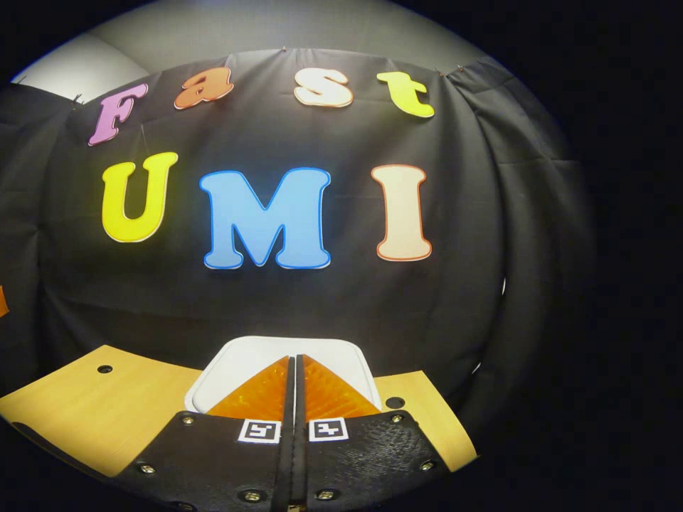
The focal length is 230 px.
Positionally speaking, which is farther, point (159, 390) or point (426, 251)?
point (426, 251)

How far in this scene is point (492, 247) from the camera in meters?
0.668

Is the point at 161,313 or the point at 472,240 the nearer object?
the point at 161,313

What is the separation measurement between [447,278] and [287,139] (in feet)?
2.111

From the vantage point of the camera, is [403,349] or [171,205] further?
[403,349]

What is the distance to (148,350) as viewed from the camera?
48.0 cm

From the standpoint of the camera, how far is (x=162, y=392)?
0.316 metres

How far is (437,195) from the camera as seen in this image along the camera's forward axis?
2.050 ft

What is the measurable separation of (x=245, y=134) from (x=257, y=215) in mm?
270

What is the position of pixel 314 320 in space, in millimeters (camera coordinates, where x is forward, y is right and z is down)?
(590, -67, 196)

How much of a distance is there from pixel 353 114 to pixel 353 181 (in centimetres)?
25.9

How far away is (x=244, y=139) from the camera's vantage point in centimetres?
50.7

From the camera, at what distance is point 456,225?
0.643 metres

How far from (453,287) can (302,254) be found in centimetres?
48.1

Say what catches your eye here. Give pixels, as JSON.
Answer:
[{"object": "bin lid", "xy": [244, 356]}, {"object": "tabletop", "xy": [116, 404]}]

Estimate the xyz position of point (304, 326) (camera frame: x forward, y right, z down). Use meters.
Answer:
(0.587, -0.094, 0.215)

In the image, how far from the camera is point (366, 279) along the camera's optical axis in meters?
0.605

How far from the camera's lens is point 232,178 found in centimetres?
51.1
